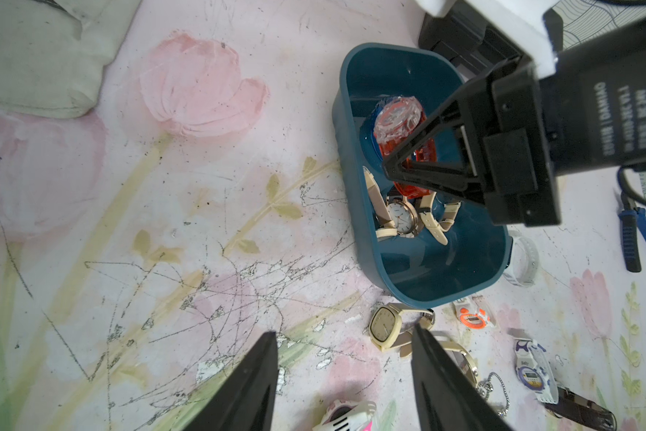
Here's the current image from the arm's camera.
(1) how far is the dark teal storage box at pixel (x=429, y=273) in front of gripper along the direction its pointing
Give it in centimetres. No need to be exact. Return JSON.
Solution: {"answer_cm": 16}
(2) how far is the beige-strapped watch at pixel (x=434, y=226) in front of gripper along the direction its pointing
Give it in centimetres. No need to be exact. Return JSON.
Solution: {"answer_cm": 17}
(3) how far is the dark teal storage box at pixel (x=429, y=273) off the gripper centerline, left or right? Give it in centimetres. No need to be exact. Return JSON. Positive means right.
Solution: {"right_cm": 10}
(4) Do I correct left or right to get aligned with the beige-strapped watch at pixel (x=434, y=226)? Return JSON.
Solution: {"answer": "right"}
